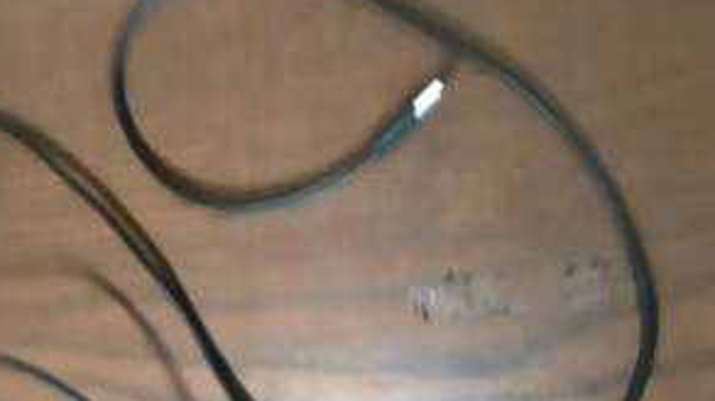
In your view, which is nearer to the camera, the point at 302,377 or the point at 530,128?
the point at 530,128

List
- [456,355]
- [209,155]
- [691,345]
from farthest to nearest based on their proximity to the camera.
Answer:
[209,155] → [456,355] → [691,345]

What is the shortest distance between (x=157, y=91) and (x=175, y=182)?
38mm

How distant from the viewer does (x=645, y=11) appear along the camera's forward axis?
0.29m

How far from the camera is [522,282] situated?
0.971 ft

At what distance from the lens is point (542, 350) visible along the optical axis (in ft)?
0.96

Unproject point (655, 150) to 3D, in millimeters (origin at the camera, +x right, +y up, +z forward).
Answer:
(100, 16, 285)

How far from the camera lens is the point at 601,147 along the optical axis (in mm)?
290

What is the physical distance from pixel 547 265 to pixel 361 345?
7.7 centimetres

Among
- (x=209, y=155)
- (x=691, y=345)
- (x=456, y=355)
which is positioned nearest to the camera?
(x=691, y=345)

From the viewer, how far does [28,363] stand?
0.35 meters

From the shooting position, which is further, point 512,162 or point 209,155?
point 209,155

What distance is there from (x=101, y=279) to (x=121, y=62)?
9.4cm

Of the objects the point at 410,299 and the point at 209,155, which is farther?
the point at 209,155

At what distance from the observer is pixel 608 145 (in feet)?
0.95

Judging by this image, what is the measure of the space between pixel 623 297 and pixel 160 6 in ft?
0.70

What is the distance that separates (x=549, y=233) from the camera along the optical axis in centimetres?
29.4

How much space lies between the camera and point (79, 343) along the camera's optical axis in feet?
1.13

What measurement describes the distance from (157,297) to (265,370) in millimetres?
57

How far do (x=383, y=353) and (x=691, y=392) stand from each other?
109mm

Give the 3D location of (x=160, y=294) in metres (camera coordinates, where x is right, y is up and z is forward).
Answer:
(-0.085, -0.040, 0.334)

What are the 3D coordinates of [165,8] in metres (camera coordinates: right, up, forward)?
(-0.080, 0.079, 0.332)

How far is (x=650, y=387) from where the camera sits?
28.5 cm
